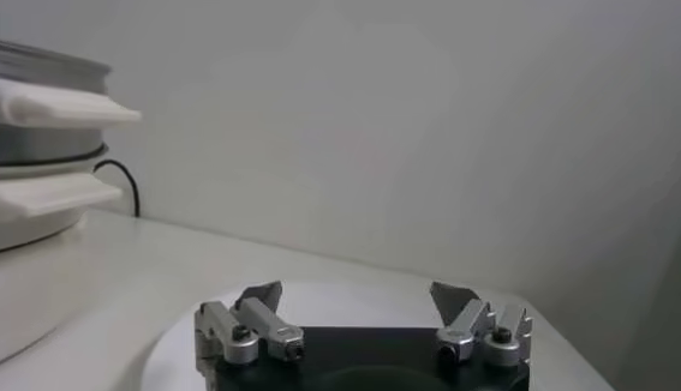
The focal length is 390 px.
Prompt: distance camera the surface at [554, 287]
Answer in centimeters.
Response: Somewhere near 63.0 cm.

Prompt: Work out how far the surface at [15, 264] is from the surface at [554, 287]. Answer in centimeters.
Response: About 68.2 cm, straight-line.

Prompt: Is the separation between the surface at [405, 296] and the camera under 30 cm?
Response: No.

